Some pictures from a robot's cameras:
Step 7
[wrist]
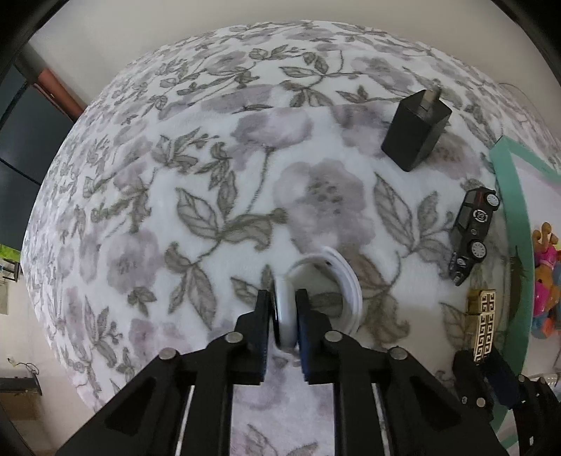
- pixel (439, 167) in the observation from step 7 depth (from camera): 0.131 metres
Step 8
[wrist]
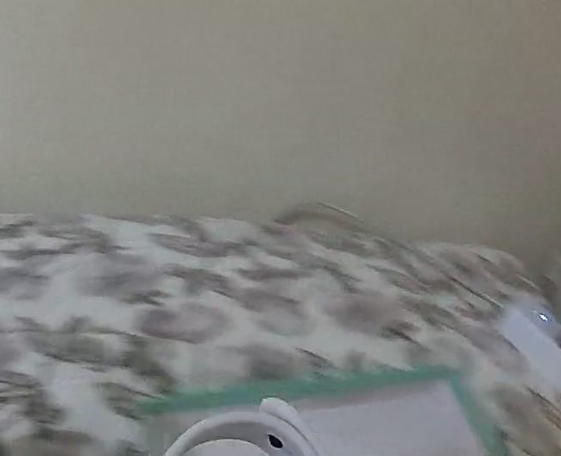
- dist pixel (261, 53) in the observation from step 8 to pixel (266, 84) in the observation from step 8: 0.032 metres
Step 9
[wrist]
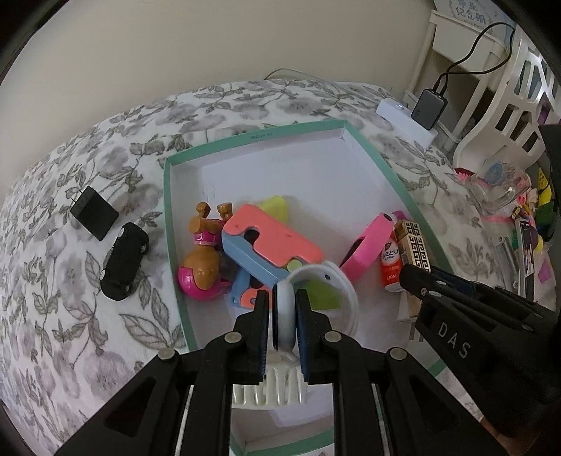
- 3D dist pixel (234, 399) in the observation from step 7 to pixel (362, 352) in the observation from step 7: 0.101 metres
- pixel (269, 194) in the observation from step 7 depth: 0.147 metres
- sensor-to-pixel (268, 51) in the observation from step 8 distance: 0.499 metres
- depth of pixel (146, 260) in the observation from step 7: 0.151 metres
